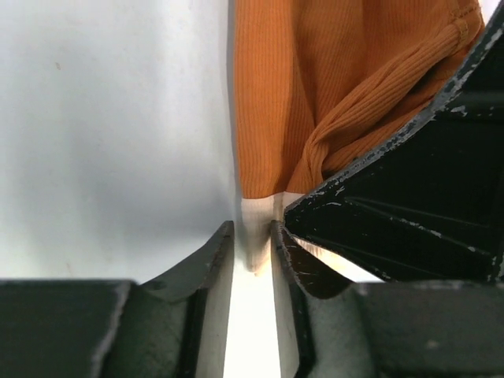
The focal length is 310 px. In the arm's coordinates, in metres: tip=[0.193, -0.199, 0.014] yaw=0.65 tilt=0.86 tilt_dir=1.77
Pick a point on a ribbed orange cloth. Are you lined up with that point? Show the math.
Ribbed orange cloth: at (333, 74)
Where the gripper would land if lowered vertically: (248, 226)
Offset right in the image ≈ 0.042 m
Offset up in the image ≈ 0.074 m
Image right, in the arm's axes = (cos(yaw), sin(yaw)) = (cos(0.65), sin(0.65)) = (0.796, 0.605)
Image up, in the arm's axes = (-sin(yaw), cos(yaw)) = (-0.605, 0.796)
Move = offset right × image right + offset up × image up = 0.042 × (0.796, 0.605) + 0.074 × (-0.605, 0.796) = (-0.011, 0.084) m
Target = tip + move = (0.193, -0.199) + (-0.011, 0.084) = (0.182, -0.115) m
Length of the move = √((-0.011)² + 0.084²) = 0.085 m
Lined up (within 0.02 m)? 0.085 ≥ 0.02, so no
